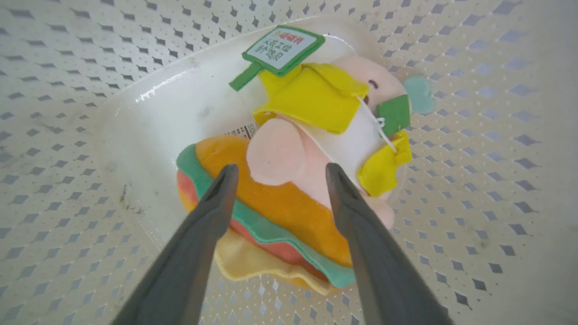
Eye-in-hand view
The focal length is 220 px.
How far is the point at (284, 45) from where the picture was taken? Tell me briefly. I'd estimate 14.3 centimeters.
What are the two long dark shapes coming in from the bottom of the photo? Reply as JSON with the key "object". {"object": "gripper fingers"}
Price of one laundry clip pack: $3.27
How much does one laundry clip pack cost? One laundry clip pack costs $3.27.
Which one's further back, the spot at pixel (74, 227) or the spot at pixel (70, 38)? Tell me briefly. The spot at pixel (74, 227), by depth.
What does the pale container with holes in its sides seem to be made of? Plastic, by the look of it
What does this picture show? A gripper's two dark fingers reach into a pale basket with holes in its sides, which holds several colourful soft-looking items.
